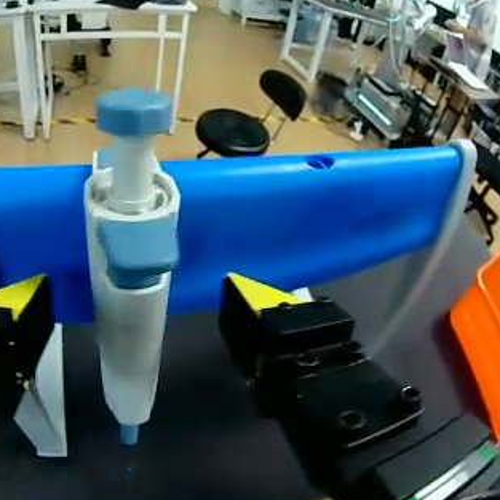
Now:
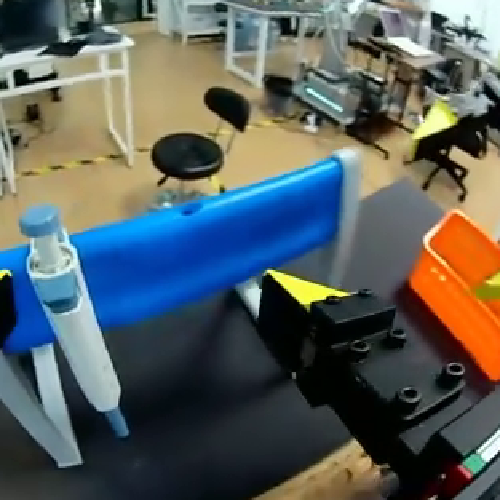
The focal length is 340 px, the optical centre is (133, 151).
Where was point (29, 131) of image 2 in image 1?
[72, 80]
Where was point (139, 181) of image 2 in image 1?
[178, 150]
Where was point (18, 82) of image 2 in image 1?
[70, 28]
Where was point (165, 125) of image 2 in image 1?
[213, 99]
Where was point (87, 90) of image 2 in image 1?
[139, 48]
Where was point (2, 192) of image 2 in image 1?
[34, 135]
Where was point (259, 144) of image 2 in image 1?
[303, 139]
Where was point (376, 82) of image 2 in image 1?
[427, 104]
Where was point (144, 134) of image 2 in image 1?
[189, 105]
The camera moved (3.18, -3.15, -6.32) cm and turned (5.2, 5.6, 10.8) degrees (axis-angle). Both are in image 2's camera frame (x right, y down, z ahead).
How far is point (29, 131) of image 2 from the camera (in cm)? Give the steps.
Same point in image 1: (72, 80)
Lens distortion: small
With the camera's turn undone = (72, 80) rotated by (-5.2, -5.6, -10.8) degrees = (29, 126)
Parallax in y = 126 - 131 = -5 px, too small to triangulate
Depth by eye ~ 247.5 cm
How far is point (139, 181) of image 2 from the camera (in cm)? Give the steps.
Same point in image 1: (178, 150)
Lens distortion: small
With the camera's turn undone = (178, 150) rotated by (-5.2, -5.6, -10.8) degrees = (147, 175)
Parallax in x = 147 - 139 = 8 px, too small to triangulate
Depth by eye ~ 192.5 cm
